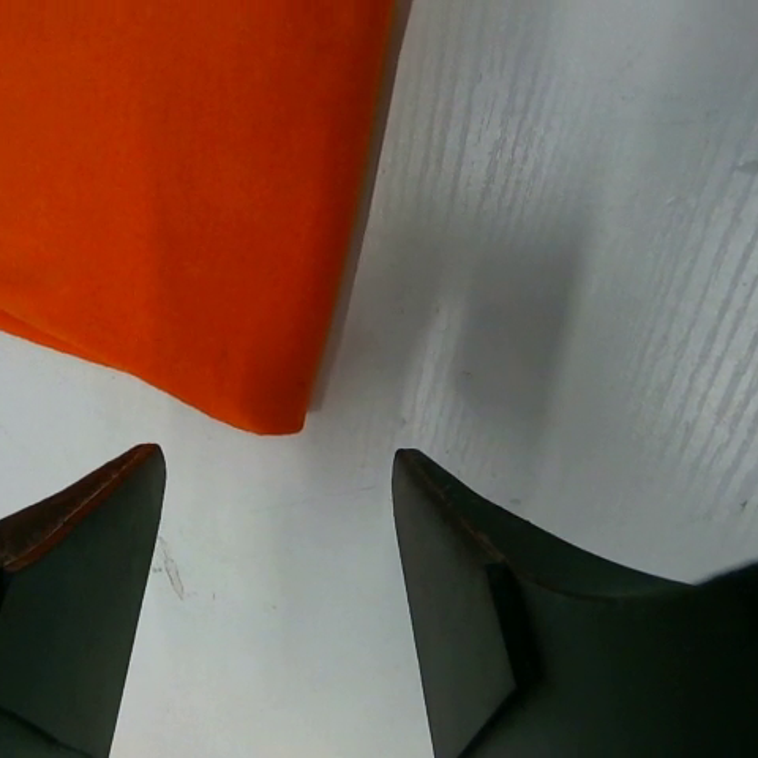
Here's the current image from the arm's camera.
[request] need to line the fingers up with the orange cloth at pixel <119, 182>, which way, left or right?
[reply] Left, judging by the image.
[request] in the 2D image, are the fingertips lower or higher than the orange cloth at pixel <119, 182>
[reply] The fingertips are lower in the 2D image.
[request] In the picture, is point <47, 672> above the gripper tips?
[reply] Nope.
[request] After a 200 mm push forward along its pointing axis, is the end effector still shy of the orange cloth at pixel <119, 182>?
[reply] nope
